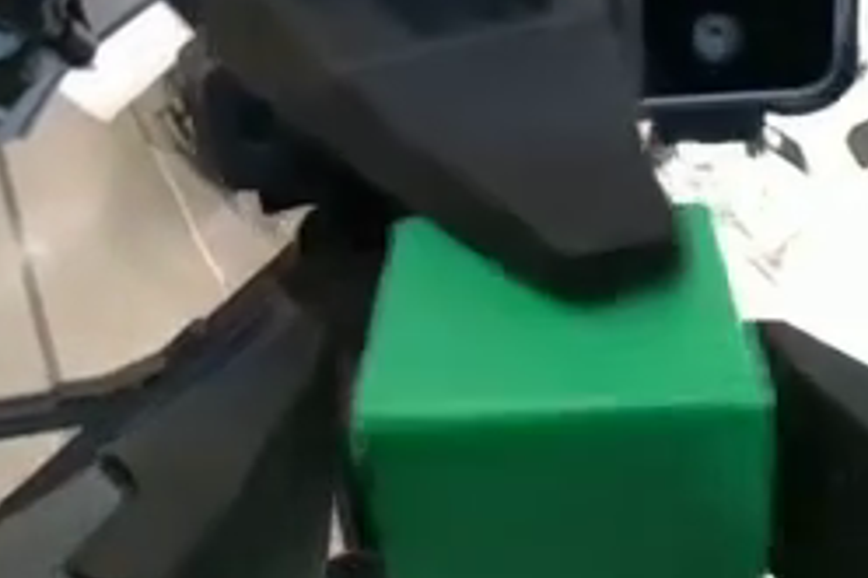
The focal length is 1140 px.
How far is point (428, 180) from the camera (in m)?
0.12
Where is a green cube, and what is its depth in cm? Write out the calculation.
Location: (561, 418)
Edges: (355, 449), (771, 437)
Size in the image = sqrt((771 - 355)^2 + (449 - 437)^2) = 416 px
True size: about 3.3 cm
Distance = focal length * true size / size in the image = 1140 * 3.3 / 416 = 9.0 cm
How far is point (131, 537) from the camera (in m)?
0.06
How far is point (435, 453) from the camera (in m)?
0.09
